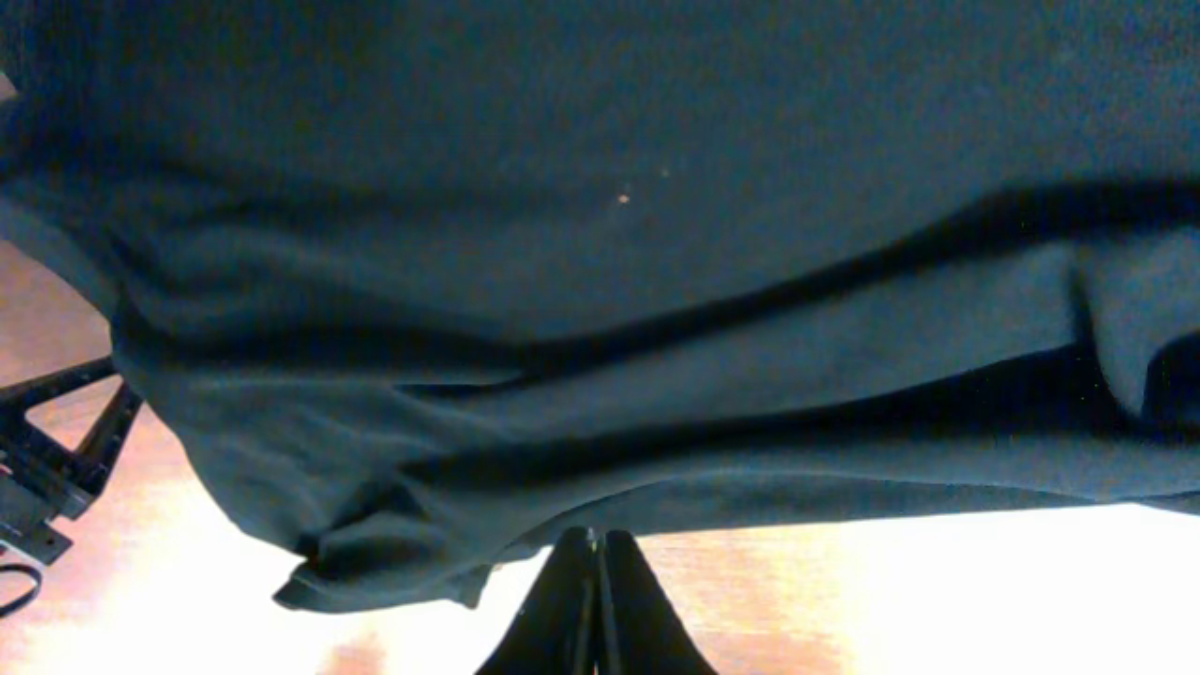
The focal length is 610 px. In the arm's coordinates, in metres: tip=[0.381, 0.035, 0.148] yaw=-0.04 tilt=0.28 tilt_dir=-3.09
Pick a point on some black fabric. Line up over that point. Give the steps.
Black fabric: pixel (644, 269)
Going straight down, the gripper lands at: (713, 253)
Error right in the picture ≈ -0.027 m
Error up in the picture ≈ -0.009 m
Picture right, in the arm's axes = (cos(yaw), sin(yaw)) = (cos(-0.04), sin(-0.04)) = (0.999, -0.040)
Picture up, in the arm's axes = (-sin(yaw), cos(yaw)) = (0.040, 0.999)
Move = error right · picture right + error up · picture up = -0.027 · (0.999, -0.040) + (-0.009) · (0.040, 0.999) = (-0.027, -0.008) m
New position = tip + move = (0.381, 0.035) + (-0.027, -0.008) = (0.354, 0.027) m
Length of the move = √((-0.027)² + (-0.008)²) = 0.028 m
Already lined up (within 0.02 m)? 0.028 ≥ 0.02, so no
